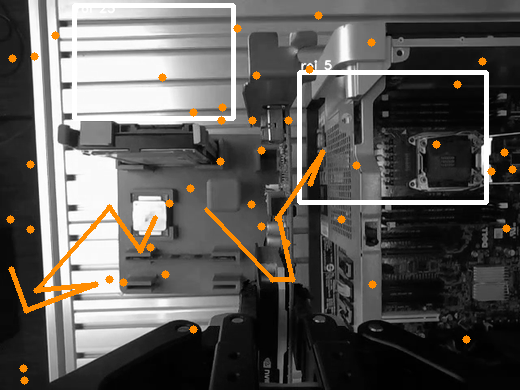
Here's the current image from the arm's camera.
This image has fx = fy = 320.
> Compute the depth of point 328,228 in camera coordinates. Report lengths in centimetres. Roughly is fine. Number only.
37
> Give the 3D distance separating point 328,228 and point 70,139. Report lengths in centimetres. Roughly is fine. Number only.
27
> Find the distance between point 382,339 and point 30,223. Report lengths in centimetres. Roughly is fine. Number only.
147
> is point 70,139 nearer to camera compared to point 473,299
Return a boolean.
True
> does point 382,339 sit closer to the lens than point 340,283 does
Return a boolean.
True
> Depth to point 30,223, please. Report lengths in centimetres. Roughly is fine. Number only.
123
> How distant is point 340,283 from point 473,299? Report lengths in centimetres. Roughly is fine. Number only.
24
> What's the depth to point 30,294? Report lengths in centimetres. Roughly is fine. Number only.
124
